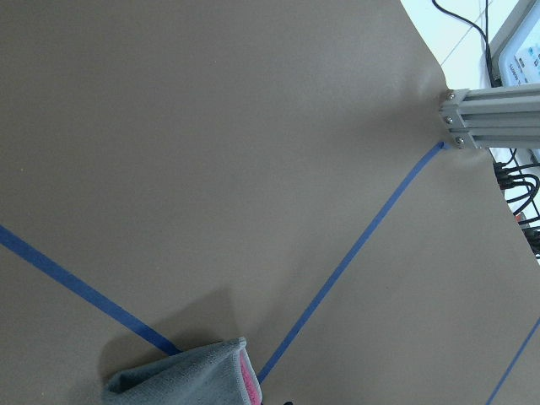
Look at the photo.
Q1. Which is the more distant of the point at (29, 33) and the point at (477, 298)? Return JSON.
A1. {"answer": "point at (477, 298)"}

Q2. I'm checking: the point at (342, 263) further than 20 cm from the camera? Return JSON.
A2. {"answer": true}

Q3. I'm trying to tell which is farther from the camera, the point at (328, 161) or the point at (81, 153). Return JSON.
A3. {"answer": "point at (328, 161)"}

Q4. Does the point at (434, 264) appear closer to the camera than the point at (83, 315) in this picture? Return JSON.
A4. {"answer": false}

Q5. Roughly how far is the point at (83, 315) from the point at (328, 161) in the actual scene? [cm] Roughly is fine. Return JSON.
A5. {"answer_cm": 26}

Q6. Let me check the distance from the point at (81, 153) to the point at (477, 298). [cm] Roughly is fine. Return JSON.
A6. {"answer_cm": 52}

